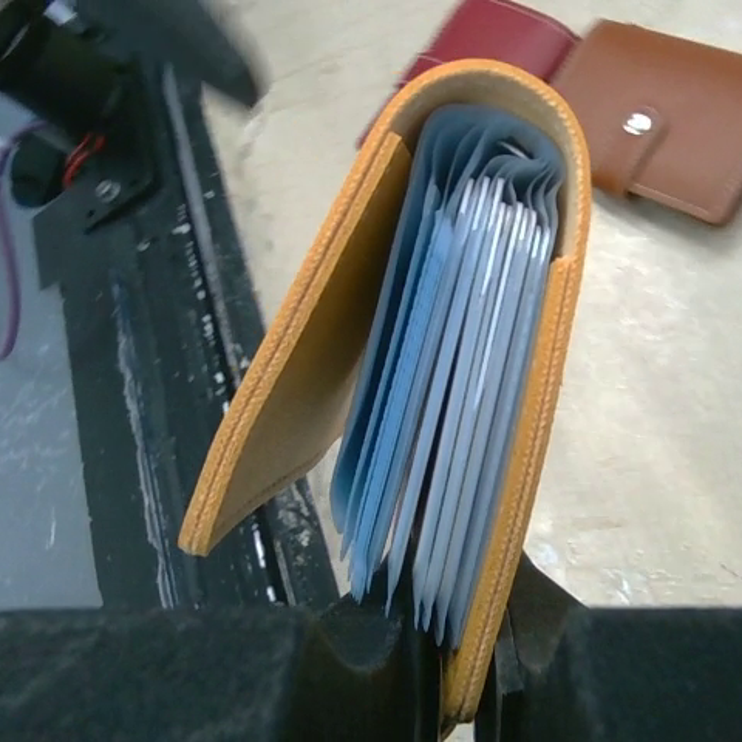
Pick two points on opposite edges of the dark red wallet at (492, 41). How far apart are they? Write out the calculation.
Actual size ~ 7.8 cm
Edges: (430, 44), (577, 38)
Apparent size = sqrt((577 - 430)**2 + (44 - 38)**2) = 147 px
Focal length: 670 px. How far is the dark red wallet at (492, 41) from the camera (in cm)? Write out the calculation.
Depth = focal length * actual size / apparent size = 670 * 7.8 / 147 = 35.6 cm
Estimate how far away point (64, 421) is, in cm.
42.4
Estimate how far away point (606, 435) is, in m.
0.29
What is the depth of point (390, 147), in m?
0.08
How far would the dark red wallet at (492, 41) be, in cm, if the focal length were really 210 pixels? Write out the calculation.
Depth = focal length * actual size / apparent size = 210 * 7.8 / 147 = 11.1 cm
